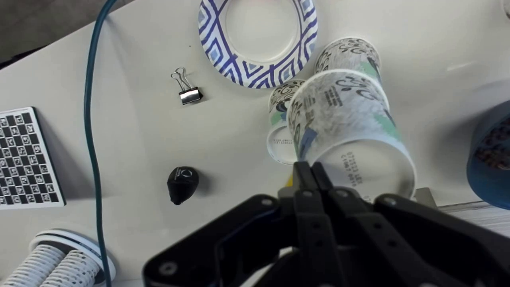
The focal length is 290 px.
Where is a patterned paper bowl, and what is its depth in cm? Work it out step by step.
Pixel: (257, 33)
Edge pixels: (201, 44), (314, 44)
Size in the image = 314 - 201 = 113 px
Actual size ≈ 14.8 cm
Depth = focal length × actual size / size in the image = 290 × 14.8 / 113 = 38.0 cm
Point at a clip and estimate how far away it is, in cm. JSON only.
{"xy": [190, 95], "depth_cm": 46.1}
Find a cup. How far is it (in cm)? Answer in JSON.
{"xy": [346, 136], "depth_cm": 16.7}
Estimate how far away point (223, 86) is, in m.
0.457
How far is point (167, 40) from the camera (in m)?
0.432
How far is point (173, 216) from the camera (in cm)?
65.1
